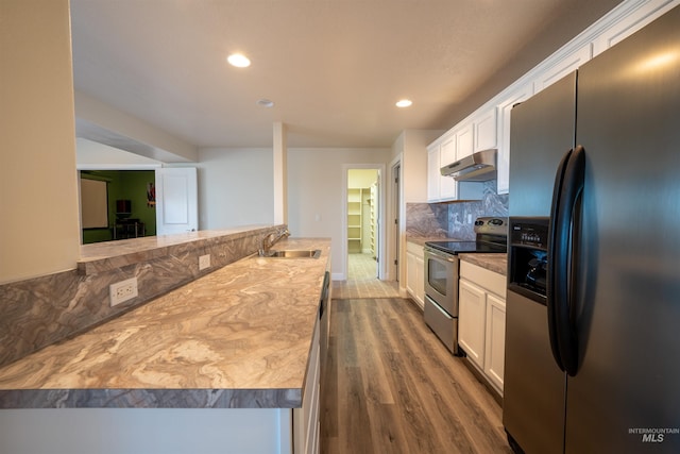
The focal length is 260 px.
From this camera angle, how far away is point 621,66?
788 mm

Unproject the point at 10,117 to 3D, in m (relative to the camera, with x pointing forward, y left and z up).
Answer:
(0.56, 0.71, 0.24)

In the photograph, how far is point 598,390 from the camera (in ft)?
2.78

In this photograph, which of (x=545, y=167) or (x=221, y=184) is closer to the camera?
(x=545, y=167)

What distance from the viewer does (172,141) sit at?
159 inches

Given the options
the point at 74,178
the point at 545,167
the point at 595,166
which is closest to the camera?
the point at 74,178

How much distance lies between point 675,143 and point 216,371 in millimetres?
1234

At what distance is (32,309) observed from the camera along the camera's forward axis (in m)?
0.60

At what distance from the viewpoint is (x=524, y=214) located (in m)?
1.18

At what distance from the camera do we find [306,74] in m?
2.22

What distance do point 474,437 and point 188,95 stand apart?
11.7ft

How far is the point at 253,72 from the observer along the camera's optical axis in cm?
219

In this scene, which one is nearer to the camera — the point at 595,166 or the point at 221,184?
the point at 595,166

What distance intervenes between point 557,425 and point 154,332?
1.47 m

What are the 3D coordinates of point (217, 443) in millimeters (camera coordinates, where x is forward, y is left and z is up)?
(528, 249, -440)

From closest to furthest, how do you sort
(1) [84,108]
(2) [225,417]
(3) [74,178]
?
(2) [225,417]
(3) [74,178]
(1) [84,108]

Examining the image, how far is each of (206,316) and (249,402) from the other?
43 centimetres

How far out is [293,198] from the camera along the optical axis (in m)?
4.75

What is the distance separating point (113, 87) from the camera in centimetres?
248

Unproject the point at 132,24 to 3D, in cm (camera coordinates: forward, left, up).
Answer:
(164, 131, 127)

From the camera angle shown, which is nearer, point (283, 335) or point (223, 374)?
point (223, 374)

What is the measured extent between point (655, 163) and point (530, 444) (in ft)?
4.02

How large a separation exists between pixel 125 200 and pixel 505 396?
905 centimetres
